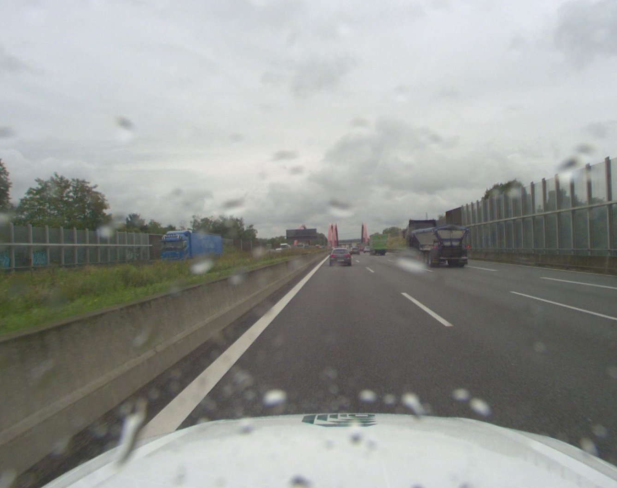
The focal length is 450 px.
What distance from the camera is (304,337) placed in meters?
7.49

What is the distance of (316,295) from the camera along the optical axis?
14.2m

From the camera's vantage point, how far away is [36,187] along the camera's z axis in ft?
181

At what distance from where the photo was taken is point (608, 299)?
11343 millimetres

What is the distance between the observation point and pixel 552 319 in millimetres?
8526

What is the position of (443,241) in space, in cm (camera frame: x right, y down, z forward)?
(897, -13, 2901)

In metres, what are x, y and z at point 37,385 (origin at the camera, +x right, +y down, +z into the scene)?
(-2.07, 1.08, 3.55)

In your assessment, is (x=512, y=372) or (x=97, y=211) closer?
(x=512, y=372)

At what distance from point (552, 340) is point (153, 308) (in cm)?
586

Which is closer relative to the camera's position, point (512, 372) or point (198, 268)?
point (512, 372)

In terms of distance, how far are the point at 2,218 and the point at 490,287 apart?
60512mm

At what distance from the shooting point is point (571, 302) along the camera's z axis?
1102 centimetres

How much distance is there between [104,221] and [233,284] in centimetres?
5418

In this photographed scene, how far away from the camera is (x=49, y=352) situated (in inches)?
147

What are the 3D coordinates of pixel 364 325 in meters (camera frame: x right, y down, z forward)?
(1.09, 1.56, 8.57)

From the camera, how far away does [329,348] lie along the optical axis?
6.63 meters

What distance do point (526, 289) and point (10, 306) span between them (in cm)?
1397

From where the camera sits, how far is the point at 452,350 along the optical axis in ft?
20.8

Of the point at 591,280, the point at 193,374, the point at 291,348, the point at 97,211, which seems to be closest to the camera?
the point at 193,374

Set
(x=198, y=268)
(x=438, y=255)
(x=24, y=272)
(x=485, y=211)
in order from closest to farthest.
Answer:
(x=24, y=272) → (x=198, y=268) → (x=438, y=255) → (x=485, y=211)

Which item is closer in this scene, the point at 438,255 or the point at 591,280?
the point at 591,280

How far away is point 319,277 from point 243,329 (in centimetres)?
1451

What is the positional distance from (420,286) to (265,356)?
10879 millimetres
